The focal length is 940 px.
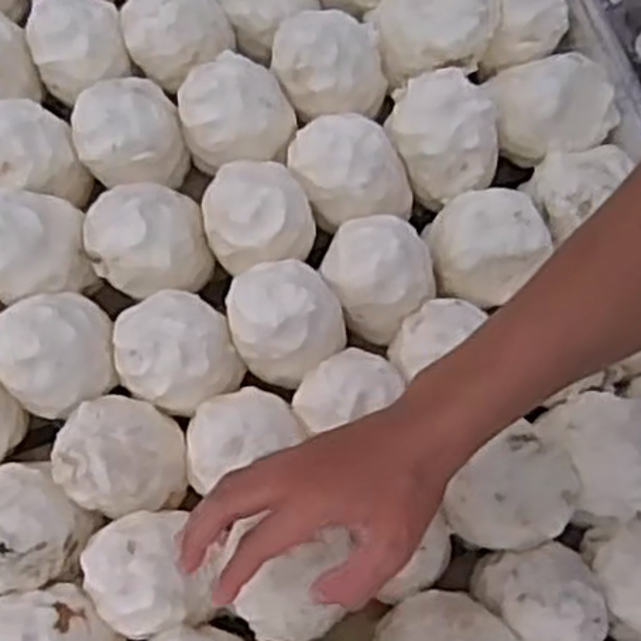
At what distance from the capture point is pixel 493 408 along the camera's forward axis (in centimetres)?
50.3

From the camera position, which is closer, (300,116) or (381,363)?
(381,363)

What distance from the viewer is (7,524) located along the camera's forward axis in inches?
23.40

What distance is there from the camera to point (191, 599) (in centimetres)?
60.7

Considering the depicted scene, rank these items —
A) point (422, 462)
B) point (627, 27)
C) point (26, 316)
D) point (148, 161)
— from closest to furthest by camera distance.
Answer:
1. point (422, 462)
2. point (26, 316)
3. point (148, 161)
4. point (627, 27)

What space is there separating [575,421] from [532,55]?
29.4cm

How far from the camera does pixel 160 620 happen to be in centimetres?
60.0

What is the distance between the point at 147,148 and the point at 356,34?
17.9cm

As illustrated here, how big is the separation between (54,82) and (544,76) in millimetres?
368

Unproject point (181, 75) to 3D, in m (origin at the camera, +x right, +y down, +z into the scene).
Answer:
(-0.107, -0.188, 0.715)

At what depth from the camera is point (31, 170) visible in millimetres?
660

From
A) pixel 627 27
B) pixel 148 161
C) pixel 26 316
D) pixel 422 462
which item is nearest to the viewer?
pixel 422 462

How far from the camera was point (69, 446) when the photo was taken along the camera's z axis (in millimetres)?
614

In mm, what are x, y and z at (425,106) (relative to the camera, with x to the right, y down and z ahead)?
(77, -157, 691)

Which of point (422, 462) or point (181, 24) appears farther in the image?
point (181, 24)

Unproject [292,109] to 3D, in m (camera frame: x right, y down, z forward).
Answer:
(-0.022, -0.164, 0.725)

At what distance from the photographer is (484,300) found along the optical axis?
2.307 ft

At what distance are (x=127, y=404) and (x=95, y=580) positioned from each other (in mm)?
120

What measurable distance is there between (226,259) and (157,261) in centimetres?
5.7

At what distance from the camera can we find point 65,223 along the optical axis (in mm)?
661

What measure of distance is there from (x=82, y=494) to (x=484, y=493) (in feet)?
0.882

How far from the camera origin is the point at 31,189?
2.193 ft
